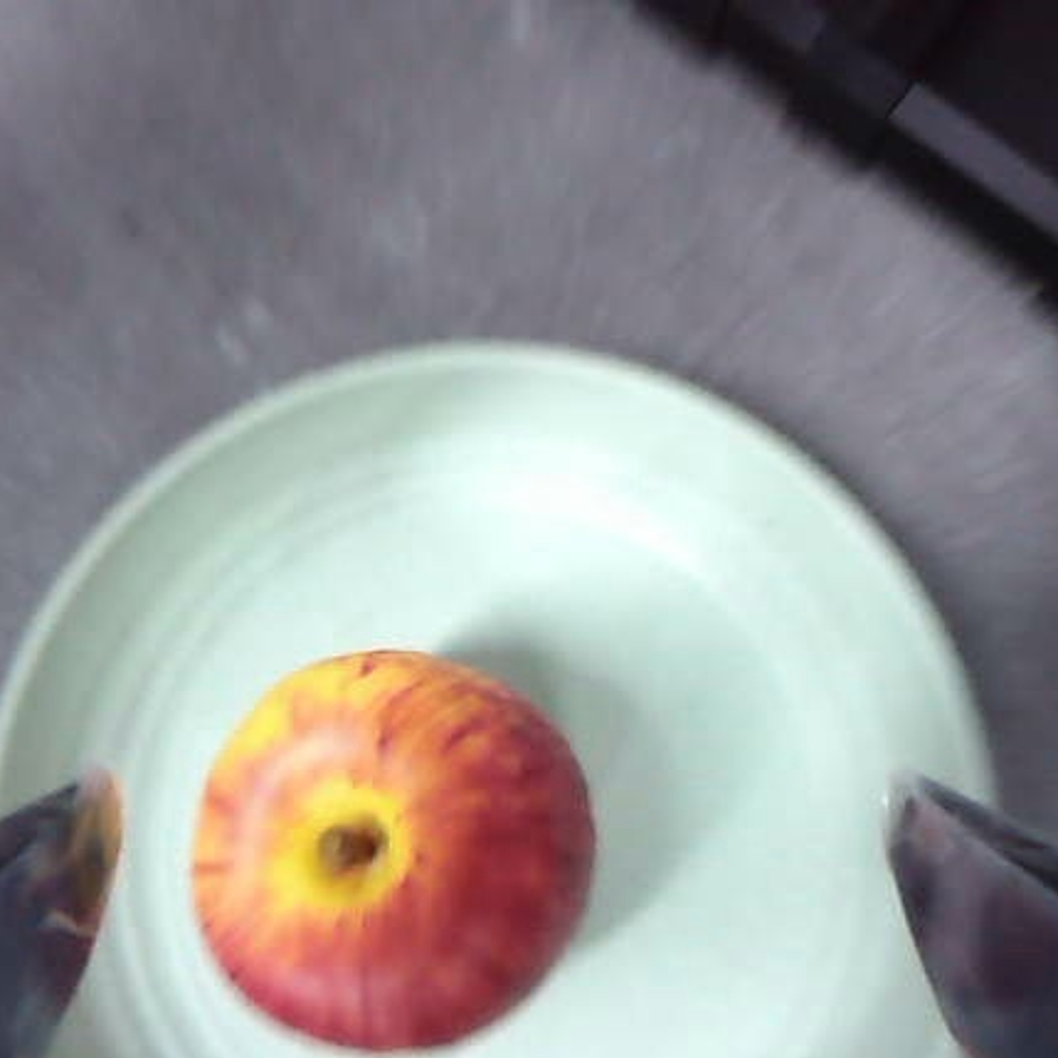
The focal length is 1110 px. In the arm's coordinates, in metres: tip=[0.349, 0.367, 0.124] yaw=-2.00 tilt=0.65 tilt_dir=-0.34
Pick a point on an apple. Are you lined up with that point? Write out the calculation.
Apple: pixel (395, 847)
Spot straight below the gripper: (524, 824)
Gap right in the picture ≈ -0.019 m
Gap up in the picture ≈ -0.004 m
Picture right, in the arm's axes = (cos(yaw), sin(yaw)) = (cos(-2.00), sin(-2.00)) = (-0.416, -0.909)
Picture up, in the arm's axes = (-sin(yaw), cos(yaw)) = (0.909, -0.416)
Move = gap right × picture right + gap up × picture up = -0.019 × (-0.416, -0.909) + (-0.004) × (0.909, -0.416) = (0.004, 0.019) m
Goal = tip + move = (0.349, 0.367) + (0.004, 0.019) = (0.353, 0.386) m
Length of the move = √(0.004² + 0.019²) = 0.019 m
Lined up (within 0.02 m)? 0.019 < 0.02, so yes
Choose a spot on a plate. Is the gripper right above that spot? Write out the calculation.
Plate: pixel (738, 620)
Spot straight below the gripper: (524, 824)
Gap right in the picture ≈ 0.043 m
Gap up in the picture ≈ 0.047 m
Picture right, in the arm's axes = (cos(yaw), sin(yaw)) = (cos(-2.00), sin(-2.00)) = (-0.416, -0.909)
Picture up, in the arm's axes = (-sin(yaw), cos(yaw)) = (0.909, -0.416)
Move = gap right × picture right + gap up × picture up = 0.043 × (-0.416, -0.909) + 0.047 × (0.909, -0.416) = (0.025, -0.059) m
Goal = tip + move = (0.349, 0.367) + (0.025, -0.059) = (0.374, 0.308) m
Length of the move = √(0.025² + (-0.059)²) = 0.064 m
Lined up (within 0.02 m)? 0.064 ≥ 0.02, so no
